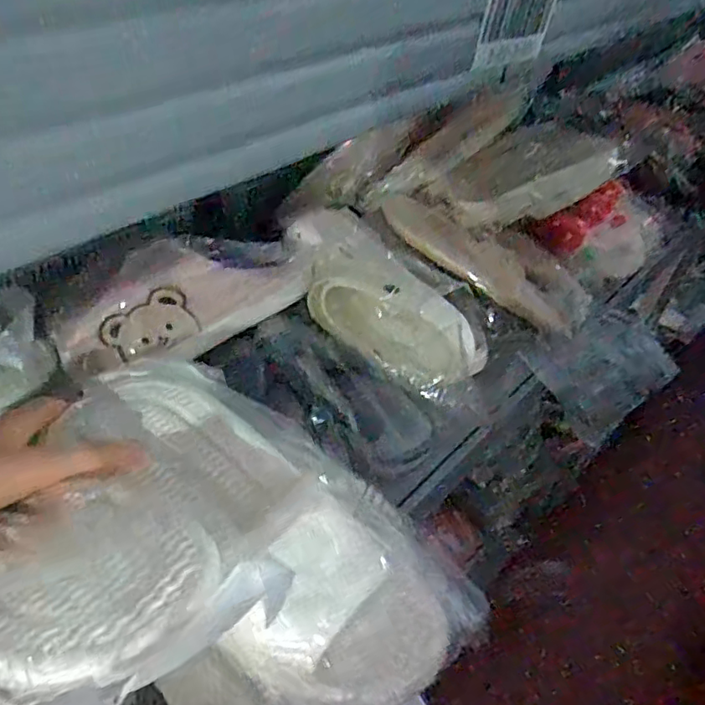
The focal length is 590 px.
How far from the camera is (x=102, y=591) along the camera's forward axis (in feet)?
0.887

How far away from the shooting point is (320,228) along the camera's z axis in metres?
0.608

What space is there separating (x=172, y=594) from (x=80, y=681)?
0.048 metres

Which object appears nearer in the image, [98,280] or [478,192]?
[98,280]

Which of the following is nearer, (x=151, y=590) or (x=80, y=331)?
(x=151, y=590)

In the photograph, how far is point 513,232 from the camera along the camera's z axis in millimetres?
670

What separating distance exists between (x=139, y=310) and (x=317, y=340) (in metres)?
0.162

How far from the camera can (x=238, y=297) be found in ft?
1.806

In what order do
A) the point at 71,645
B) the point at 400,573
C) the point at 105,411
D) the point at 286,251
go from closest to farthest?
the point at 71,645 < the point at 400,573 < the point at 105,411 < the point at 286,251

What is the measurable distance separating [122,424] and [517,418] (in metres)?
0.377

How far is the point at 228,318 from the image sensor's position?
1.755ft

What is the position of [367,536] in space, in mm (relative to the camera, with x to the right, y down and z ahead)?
(9, 109, 351)

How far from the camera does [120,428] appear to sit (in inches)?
15.67

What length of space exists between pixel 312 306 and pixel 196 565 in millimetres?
331

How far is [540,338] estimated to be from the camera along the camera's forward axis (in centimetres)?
60.9

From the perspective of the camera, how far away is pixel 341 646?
0.314 m

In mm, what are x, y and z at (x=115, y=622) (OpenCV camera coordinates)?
(-102, 117, 255)

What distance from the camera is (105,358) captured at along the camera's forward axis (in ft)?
1.622

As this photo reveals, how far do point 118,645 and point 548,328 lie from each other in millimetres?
496

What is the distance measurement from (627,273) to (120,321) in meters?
0.590

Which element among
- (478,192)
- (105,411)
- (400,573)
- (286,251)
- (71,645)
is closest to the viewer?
(71,645)

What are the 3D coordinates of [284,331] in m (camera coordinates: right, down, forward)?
(-0.063, -0.019, 0.550)

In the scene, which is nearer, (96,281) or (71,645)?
(71,645)
